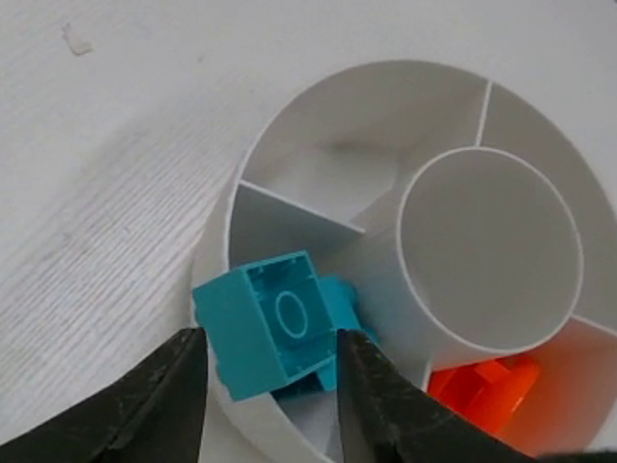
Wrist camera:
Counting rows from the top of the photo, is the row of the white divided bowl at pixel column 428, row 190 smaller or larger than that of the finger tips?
smaller
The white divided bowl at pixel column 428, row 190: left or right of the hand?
right
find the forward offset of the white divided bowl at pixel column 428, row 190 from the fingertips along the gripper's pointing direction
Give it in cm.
approx. 6.7 centimetres
